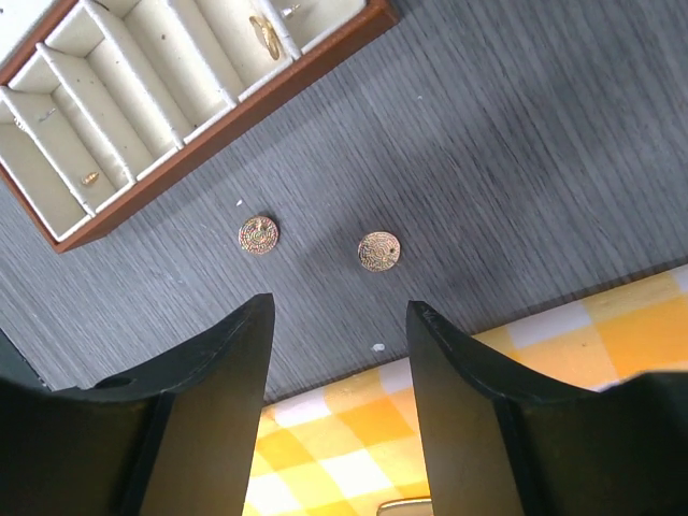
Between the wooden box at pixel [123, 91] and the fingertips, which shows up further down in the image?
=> the fingertips
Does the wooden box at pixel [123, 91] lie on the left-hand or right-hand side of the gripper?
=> left
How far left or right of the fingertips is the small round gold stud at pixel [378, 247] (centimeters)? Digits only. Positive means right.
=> 1.5
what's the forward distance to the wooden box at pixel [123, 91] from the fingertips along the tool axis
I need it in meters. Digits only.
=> 0.067
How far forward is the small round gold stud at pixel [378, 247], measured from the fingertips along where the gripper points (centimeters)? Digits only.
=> 2.0
